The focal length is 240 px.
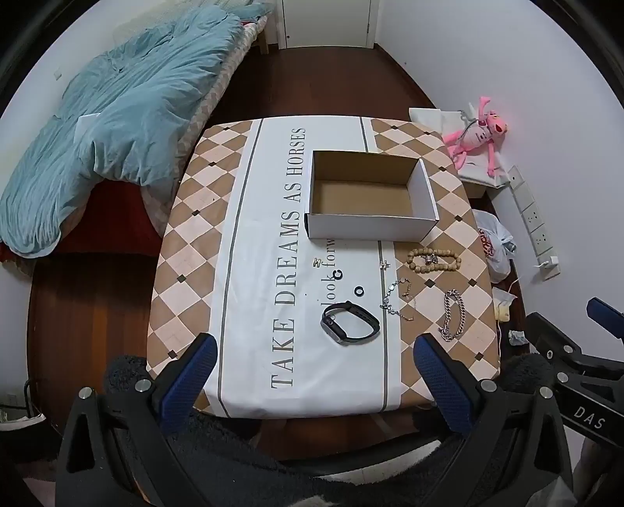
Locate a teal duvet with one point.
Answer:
(117, 117)

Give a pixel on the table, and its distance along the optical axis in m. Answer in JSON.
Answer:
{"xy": [187, 254], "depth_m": 0.354}

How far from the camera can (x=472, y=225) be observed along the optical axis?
14.35 inches

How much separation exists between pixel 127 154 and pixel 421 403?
0.670 m

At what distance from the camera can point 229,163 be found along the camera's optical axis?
1.380 ft

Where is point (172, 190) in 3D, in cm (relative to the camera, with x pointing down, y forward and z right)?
(-16.3, 44.3, -30.8)

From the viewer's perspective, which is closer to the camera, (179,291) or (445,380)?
(445,380)

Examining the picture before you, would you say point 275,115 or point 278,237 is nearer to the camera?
point 278,237

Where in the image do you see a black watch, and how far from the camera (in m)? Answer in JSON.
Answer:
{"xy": [350, 322], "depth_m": 0.315}

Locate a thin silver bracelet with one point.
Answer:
(398, 298)

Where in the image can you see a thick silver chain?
(452,314)

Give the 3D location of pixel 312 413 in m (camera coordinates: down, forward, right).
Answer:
(0.198, 0.276, -0.001)

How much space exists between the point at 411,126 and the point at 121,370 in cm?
76.0

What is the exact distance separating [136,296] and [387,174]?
1.016 meters

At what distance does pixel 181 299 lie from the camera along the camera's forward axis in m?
0.327

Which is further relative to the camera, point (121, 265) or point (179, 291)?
point (121, 265)

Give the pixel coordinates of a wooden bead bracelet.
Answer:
[434,260]

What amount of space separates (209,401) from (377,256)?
0.325 meters

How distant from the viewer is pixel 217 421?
276mm

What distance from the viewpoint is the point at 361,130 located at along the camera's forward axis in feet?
1.479

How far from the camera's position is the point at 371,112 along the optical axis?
3.767ft

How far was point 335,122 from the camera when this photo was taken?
0.462 m

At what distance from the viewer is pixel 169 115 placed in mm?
382
